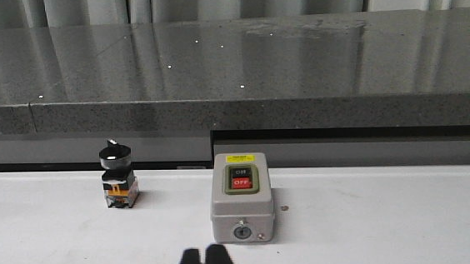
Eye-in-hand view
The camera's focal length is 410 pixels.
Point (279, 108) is 0.084 meters above the table.
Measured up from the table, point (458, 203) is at 0.000 meters.
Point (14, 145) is 0.035 meters above the table.
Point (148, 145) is 0.031 meters above the table.
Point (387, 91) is 0.095 meters above the table.
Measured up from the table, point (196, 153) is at 0.016 meters.
